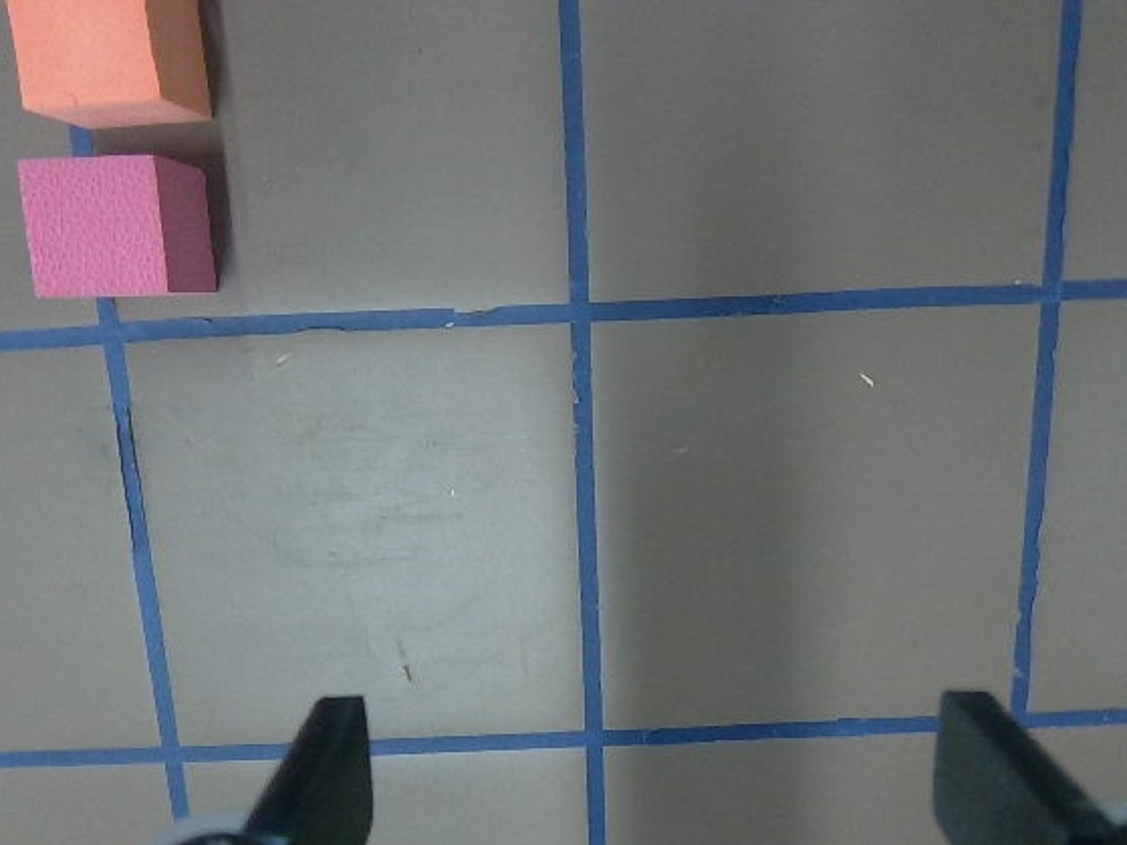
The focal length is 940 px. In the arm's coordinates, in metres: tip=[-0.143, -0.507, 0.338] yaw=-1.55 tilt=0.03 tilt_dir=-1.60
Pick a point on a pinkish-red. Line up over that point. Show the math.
Pinkish-red: pixel (115, 224)
Where the gripper would land: (603, 420)
Error right in the picture ≈ -0.214 m
Error up in the picture ≈ 0.100 m
Picture right, in the arm's axes = (cos(yaw), sin(yaw)) = (cos(-1.55), sin(-1.55)) = (0.021, -1.000)
Picture up, in the arm's axes = (-sin(yaw), cos(yaw)) = (1.000, 0.021)
Move = error right × picture right + error up × picture up = -0.214 × (0.021, -1.000) + 0.100 × (1.000, 0.021) = (0.096, 0.216) m
New position = tip + move = (-0.143, -0.507) + (0.096, 0.216) = (-0.047, -0.291) m
Length of the move = √(0.096² + 0.216²) = 0.236 m
Lined up before the move (within 0.02 m)? 0.236 ≥ 0.02, so no
